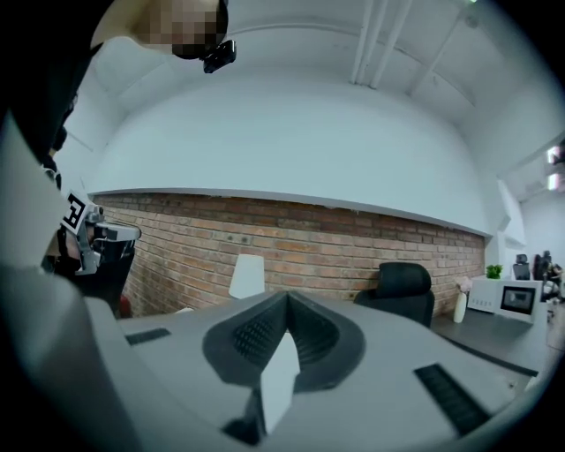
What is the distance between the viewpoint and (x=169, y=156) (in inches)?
27.63

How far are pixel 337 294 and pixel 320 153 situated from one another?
0.766 metres

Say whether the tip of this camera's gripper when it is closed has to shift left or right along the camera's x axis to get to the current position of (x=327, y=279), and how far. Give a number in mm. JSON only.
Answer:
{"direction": "right", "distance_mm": 230}

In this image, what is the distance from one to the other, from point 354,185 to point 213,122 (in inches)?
40.54

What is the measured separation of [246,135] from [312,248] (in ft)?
2.518

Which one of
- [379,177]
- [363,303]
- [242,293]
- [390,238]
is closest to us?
[242,293]

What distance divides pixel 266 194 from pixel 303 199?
185 millimetres

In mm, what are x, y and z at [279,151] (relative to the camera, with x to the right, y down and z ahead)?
(-33, -395, 669)

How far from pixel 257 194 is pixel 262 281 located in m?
0.417

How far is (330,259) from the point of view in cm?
67.8

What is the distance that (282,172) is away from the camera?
0.638 metres

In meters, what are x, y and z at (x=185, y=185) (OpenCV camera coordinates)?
(-0.568, -0.219, 0.642)

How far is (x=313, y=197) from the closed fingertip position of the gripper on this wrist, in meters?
0.560

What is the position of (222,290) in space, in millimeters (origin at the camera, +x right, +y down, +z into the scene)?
(-344, 362, 651)

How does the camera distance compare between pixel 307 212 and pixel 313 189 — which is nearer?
pixel 313 189

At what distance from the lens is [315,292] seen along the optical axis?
0.641 meters

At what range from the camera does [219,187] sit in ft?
2.065

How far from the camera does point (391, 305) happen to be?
0.503m

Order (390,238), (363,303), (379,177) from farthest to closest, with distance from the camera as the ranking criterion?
(390,238), (379,177), (363,303)

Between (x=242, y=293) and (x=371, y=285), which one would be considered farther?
(x=371, y=285)

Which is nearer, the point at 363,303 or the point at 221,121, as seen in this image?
the point at 363,303

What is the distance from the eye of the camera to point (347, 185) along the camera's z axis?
0.617m

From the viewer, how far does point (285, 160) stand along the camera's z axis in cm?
65.4

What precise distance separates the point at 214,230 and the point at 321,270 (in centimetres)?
64.1

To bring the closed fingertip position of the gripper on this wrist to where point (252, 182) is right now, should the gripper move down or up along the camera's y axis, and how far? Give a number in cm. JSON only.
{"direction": "up", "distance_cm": 26.0}

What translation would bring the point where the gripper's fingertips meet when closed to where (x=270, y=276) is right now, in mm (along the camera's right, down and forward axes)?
(-71, 221, 559)

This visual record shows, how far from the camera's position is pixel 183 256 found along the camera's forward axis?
2.286 feet
